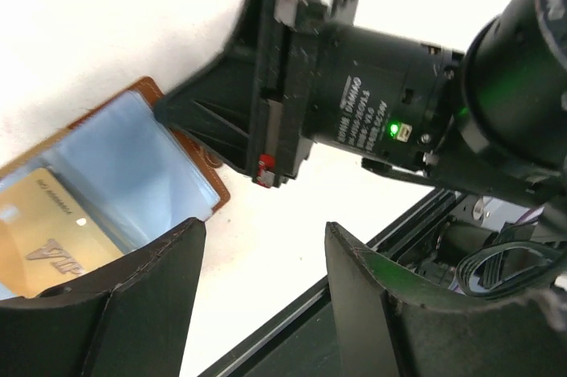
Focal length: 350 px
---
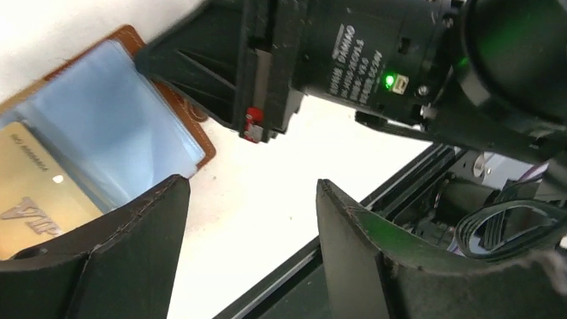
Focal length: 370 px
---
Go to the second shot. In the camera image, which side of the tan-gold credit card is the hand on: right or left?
right
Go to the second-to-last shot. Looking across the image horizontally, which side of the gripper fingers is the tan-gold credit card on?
left
